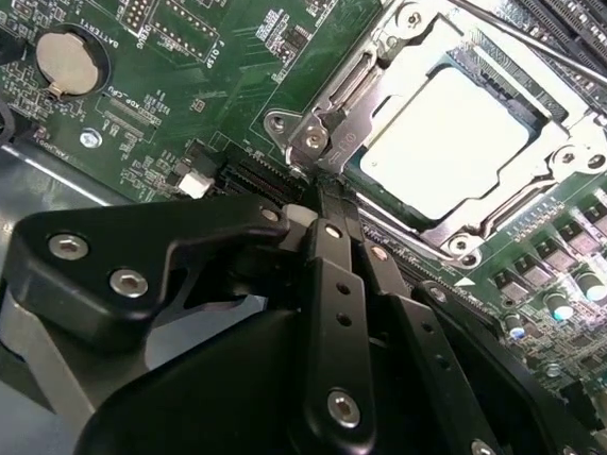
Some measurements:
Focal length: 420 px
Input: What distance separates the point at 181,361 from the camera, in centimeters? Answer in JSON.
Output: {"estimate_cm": 6.7}
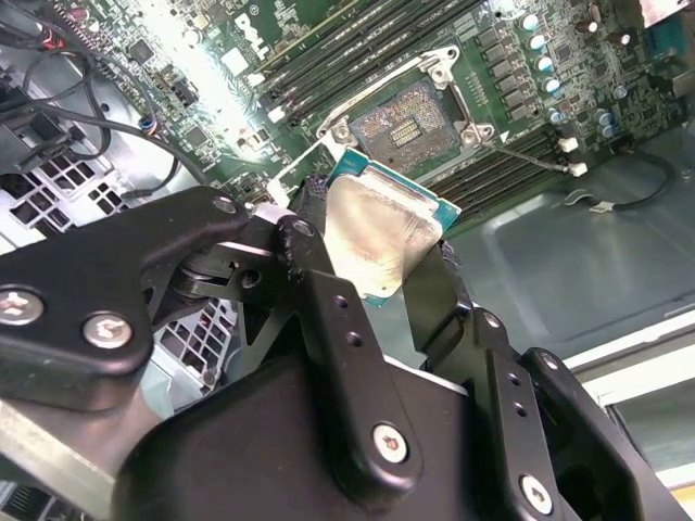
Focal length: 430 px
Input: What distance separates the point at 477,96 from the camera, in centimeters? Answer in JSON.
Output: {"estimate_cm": 27.4}
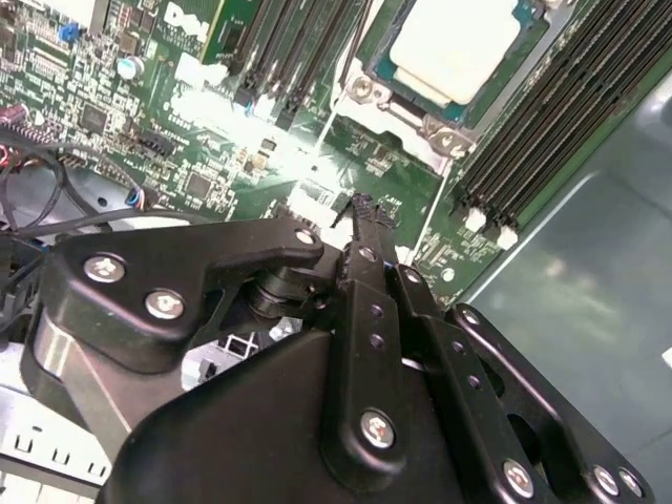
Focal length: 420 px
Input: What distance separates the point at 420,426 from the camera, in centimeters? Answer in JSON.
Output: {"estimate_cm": 7.6}
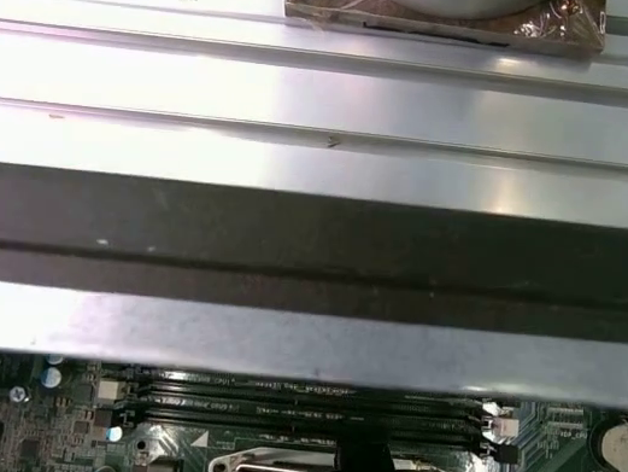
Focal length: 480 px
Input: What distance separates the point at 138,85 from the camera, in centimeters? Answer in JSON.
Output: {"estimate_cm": 23.8}
